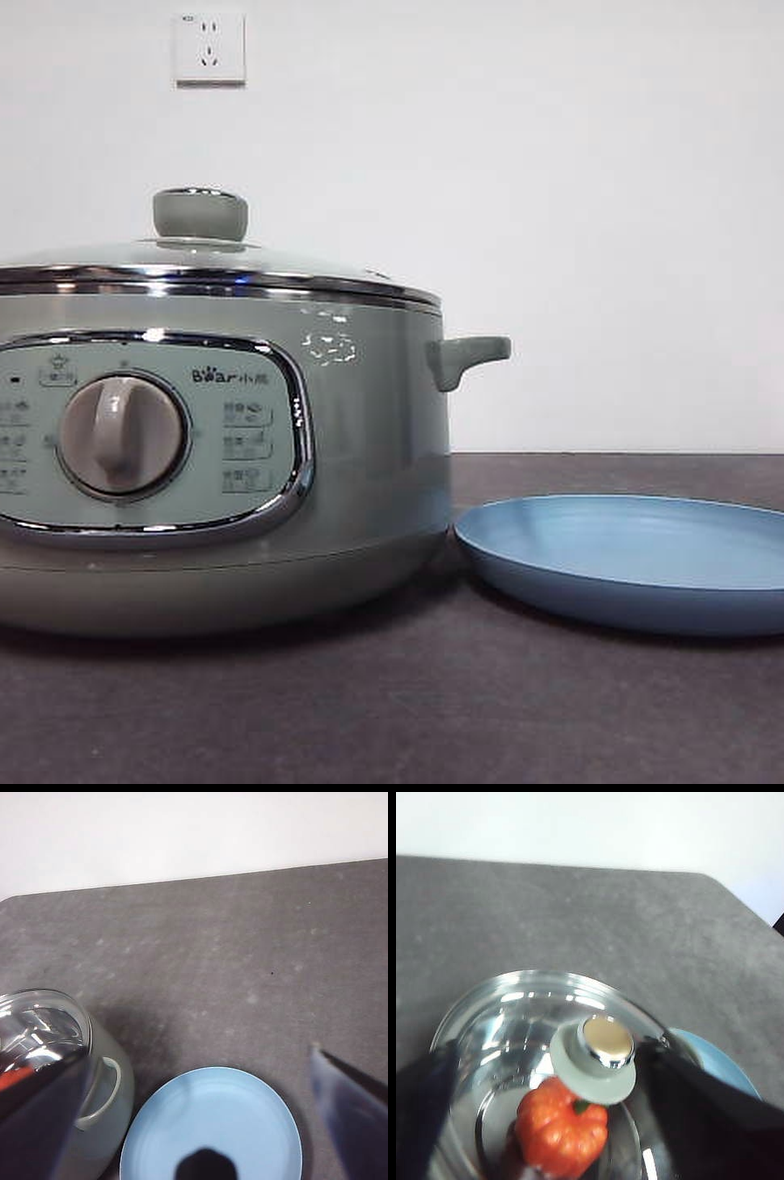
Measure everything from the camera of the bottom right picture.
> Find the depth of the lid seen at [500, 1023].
around 37.3 cm
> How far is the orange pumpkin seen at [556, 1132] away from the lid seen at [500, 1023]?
around 11.1 cm
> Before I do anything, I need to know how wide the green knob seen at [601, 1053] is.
around 5.7 cm
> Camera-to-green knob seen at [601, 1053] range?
around 26.9 cm
